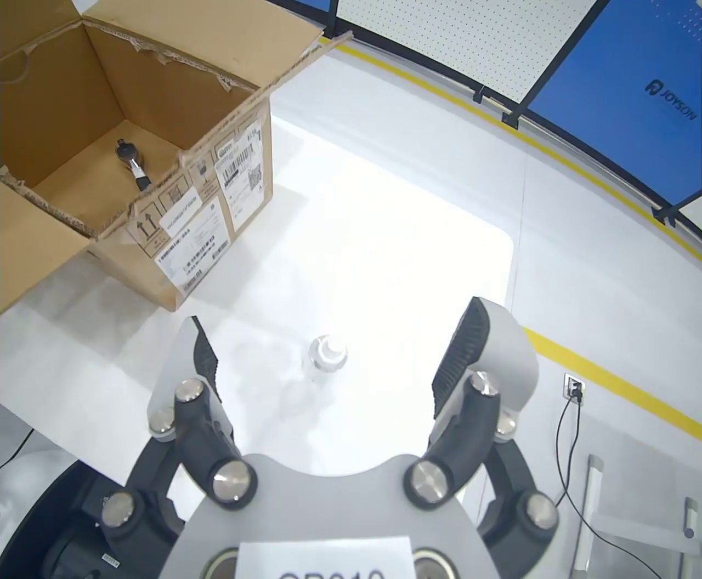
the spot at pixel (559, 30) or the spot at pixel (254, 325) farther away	the spot at pixel (559, 30)
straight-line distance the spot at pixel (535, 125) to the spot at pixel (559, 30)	65cm
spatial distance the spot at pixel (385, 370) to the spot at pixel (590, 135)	264cm
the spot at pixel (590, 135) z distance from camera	184cm
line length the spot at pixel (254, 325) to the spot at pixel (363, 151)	142cm
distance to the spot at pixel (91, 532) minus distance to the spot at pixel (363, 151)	-101cm
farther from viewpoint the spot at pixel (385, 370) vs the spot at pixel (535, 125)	the spot at pixel (535, 125)
